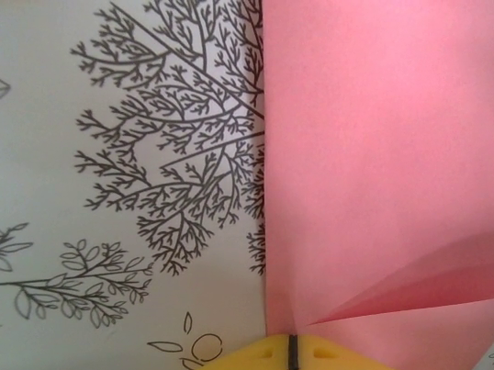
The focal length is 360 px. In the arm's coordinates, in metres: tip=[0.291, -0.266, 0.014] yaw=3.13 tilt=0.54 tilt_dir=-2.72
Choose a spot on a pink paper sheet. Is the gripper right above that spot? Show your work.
Pink paper sheet: at (398, 204)
Going straight down, the gripper lands at: (291, 349)
Error right in the picture ≈ 0.034 m
Error up in the picture ≈ 0.036 m
Picture right, in the arm's axes = (cos(yaw), sin(yaw)) = (cos(3.13), sin(3.13)) = (-1.000, 0.012)
Picture up, in the arm's axes = (-sin(yaw), cos(yaw)) = (-0.012, -1.000)
Move = error right * picture right + error up * picture up = 0.034 * (-1.000, 0.012) + 0.036 * (-0.012, -1.000) = (-0.034, -0.036) m
Goal = tip + move = (0.291, -0.266) + (-0.034, -0.036) = (0.257, -0.302) m
Distance to move = sqrt((-0.034)^2 + (-0.036)^2) = 0.050 m
Lined up (within 0.02 m)? 0.050 >= 0.02, so no
